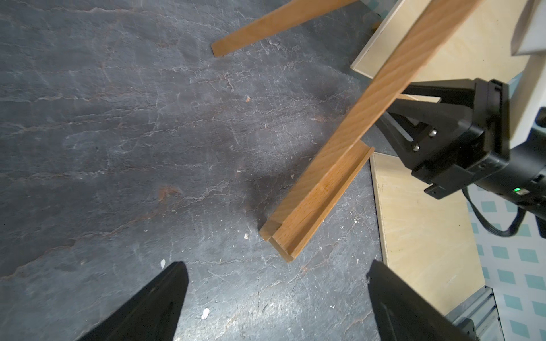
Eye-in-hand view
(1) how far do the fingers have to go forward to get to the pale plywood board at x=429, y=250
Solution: 21.0 cm
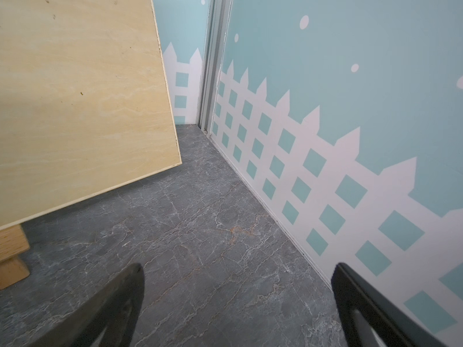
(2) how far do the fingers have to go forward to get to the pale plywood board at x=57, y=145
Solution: 10.8 cm
